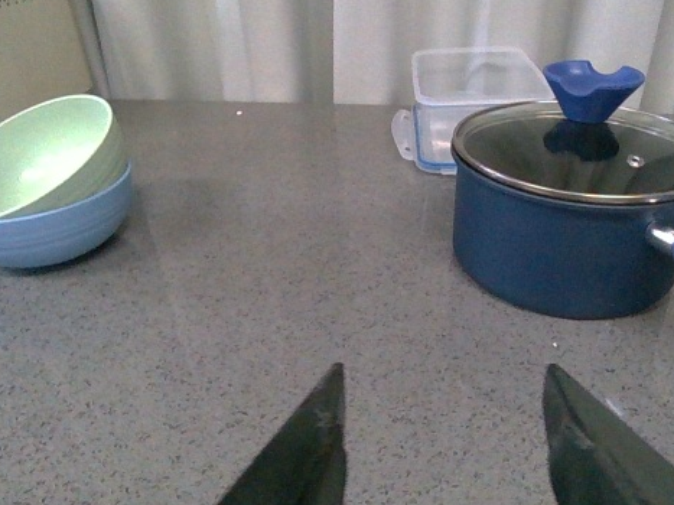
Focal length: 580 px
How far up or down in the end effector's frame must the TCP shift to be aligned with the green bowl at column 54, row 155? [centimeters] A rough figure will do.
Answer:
9 cm down.
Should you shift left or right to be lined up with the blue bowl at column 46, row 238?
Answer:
Left.
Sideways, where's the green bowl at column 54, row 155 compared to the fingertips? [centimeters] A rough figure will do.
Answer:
27 cm left.
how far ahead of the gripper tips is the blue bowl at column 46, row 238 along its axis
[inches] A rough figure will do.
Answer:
10 in.
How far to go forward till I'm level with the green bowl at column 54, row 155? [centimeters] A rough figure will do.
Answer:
35 cm.
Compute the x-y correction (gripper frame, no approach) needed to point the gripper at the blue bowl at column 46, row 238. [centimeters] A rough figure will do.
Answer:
23 cm left and 11 cm down.
